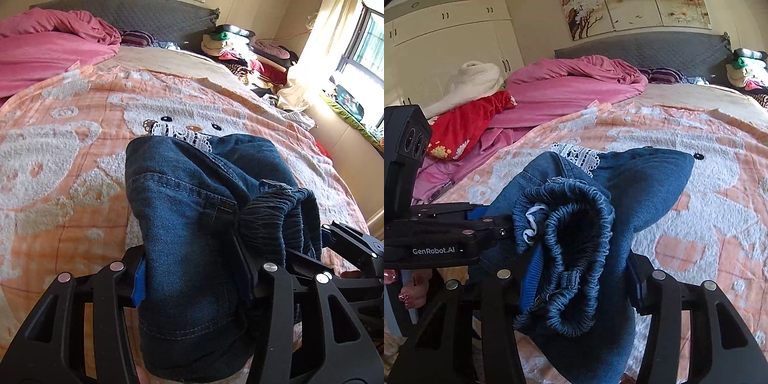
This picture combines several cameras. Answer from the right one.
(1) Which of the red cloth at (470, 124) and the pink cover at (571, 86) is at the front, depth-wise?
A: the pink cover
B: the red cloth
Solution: B
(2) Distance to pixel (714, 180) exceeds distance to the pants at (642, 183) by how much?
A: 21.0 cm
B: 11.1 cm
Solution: B
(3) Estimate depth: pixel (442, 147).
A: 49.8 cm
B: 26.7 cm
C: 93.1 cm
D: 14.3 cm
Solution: A
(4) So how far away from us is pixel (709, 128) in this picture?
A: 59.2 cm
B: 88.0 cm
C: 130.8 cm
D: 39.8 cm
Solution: D
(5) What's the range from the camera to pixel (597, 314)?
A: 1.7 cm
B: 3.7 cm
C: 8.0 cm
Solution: C
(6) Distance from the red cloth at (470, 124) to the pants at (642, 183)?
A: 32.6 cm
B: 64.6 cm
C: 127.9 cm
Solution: B
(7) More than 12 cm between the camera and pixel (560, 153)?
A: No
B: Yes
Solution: B
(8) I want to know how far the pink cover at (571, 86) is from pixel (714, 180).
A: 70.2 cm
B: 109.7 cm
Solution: A
